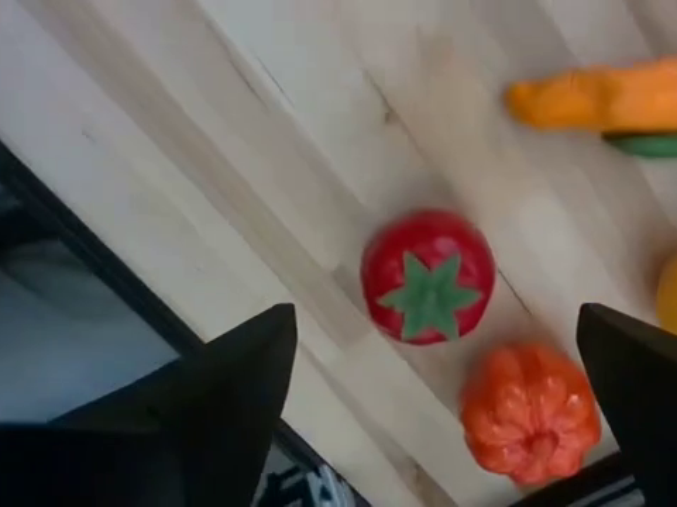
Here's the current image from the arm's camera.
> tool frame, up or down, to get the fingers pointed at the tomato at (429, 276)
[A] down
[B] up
A
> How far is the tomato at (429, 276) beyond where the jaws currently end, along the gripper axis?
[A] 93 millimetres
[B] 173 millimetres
A
